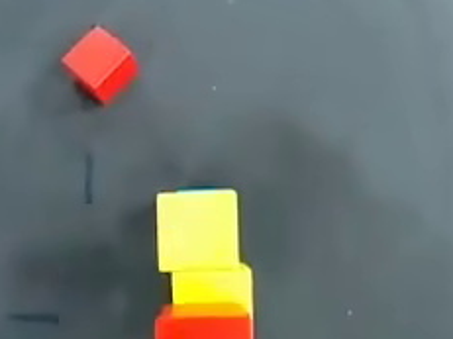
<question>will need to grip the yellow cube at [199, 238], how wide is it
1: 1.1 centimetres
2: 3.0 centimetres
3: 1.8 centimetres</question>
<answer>2</answer>
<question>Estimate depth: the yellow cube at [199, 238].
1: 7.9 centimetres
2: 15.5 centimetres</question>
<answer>2</answer>
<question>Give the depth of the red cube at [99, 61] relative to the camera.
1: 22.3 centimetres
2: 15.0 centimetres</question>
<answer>1</answer>
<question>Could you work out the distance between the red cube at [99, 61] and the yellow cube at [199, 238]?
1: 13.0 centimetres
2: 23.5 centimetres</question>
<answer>1</answer>
